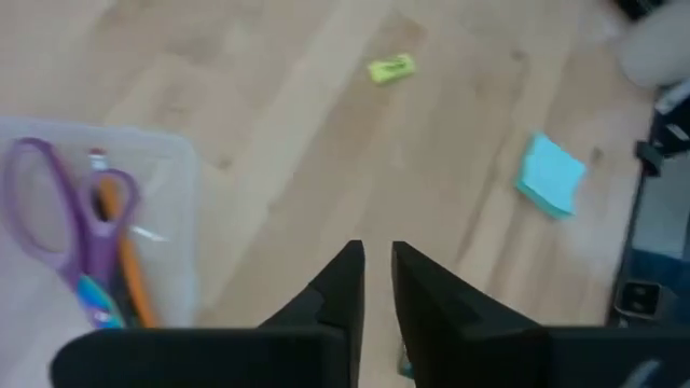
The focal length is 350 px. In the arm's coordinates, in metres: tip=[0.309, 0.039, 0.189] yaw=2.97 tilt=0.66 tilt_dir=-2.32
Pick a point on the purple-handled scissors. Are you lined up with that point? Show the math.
Purple-handled scissors: pixel (82, 264)
Where the gripper would land if it went straight down: (268, 262)
Error right in the image: about -0.123 m
Error up in the image: about -0.002 m
Image right, in the arm's axes = (cos(yaw), sin(yaw)) = (cos(2.97), sin(2.97)) = (-0.985, 0.171)
Image up, in the arm's axes = (-sin(yaw), cos(yaw)) = (-0.171, -0.985)
Move = error right * image right + error up * image up = -0.123 * (-0.985, 0.171) + (-0.002) * (-0.171, -0.985) = (0.121, -0.019) m
Goal = tip + move = (0.309, 0.039) + (0.121, -0.019) = (0.430, 0.020) m
Distance to move = sqrt(0.121^2 + (-0.019)^2) = 0.122 m
Lined up (within 0.02 m)? 0.122 >= 0.02, so no
